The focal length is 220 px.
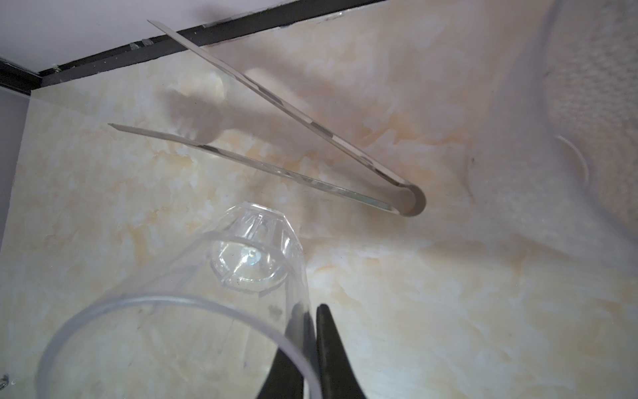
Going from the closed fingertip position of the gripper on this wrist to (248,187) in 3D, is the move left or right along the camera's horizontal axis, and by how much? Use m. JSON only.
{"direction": "left", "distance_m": 0.053}

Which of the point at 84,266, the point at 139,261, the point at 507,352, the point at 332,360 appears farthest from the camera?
the point at 84,266

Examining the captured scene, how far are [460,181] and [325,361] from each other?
118 millimetres

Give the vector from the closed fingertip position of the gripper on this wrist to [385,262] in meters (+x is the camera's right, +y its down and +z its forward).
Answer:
(0.046, -0.010, 0.046)

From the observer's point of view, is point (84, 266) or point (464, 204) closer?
point (464, 204)

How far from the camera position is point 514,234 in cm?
12.0

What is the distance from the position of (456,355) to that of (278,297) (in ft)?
0.368

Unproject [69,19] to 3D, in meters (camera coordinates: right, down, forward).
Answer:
(-0.293, -0.196, 0.270)

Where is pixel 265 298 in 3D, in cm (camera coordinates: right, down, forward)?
(-3.5, 7.4, 16.7)

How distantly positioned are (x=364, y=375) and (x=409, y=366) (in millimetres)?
28

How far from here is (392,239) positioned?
0.463ft

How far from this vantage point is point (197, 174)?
0.208 m

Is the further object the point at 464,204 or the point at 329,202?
the point at 329,202

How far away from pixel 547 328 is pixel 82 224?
16.54 inches

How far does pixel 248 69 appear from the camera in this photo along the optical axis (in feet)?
0.650

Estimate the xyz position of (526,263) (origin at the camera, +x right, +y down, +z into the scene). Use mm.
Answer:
(113, 34, 117)

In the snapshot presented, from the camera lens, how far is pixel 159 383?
19.6cm

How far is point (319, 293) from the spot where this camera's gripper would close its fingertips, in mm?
61

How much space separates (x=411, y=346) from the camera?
13.1 centimetres

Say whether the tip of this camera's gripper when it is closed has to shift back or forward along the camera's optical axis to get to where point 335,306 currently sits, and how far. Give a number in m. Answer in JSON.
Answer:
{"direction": "forward", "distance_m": 0.054}

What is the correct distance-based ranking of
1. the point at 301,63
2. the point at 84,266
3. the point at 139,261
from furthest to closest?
the point at 84,266 > the point at 139,261 > the point at 301,63

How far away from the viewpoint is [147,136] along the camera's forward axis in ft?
0.793

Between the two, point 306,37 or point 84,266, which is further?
point 84,266

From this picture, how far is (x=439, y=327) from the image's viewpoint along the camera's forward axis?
0.127 metres

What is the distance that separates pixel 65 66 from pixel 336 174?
1.525 feet

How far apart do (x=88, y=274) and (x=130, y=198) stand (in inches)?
3.86

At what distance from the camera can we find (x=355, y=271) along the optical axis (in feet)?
0.483
